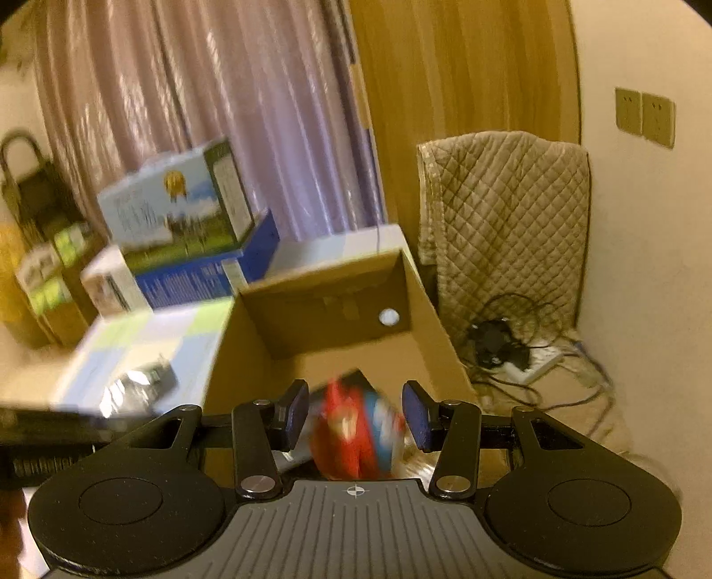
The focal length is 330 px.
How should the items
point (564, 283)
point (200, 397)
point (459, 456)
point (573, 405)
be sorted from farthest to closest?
1. point (564, 283)
2. point (573, 405)
3. point (200, 397)
4. point (459, 456)

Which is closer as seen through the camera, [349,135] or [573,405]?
[573,405]

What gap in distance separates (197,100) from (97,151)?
2.351 feet

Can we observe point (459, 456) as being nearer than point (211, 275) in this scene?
Yes

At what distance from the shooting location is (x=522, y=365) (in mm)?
716

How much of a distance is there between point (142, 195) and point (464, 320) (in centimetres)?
76.1

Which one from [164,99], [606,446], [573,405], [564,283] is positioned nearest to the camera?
[606,446]

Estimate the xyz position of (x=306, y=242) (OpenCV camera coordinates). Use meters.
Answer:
(-0.112, -0.154, 0.764)

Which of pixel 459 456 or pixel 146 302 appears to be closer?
pixel 459 456

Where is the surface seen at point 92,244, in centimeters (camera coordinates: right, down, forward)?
(-122.1, -30.0, 118.5)

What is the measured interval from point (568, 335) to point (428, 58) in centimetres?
76.3

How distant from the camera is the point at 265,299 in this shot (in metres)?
0.410

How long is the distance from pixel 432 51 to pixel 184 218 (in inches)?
22.89

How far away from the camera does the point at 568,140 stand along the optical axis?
1.951 feet

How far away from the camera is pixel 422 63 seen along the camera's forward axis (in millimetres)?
528

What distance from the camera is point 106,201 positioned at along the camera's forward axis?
49.9cm

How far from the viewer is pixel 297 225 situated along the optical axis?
1.621 m

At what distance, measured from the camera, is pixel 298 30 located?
1.046 meters

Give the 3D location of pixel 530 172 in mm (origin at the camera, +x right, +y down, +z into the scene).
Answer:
(379, -295, 608)

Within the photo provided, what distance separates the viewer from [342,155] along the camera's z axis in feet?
4.501

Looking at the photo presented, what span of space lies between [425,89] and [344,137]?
838 mm

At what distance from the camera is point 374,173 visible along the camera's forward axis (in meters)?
1.438

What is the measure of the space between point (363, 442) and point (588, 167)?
81.5cm
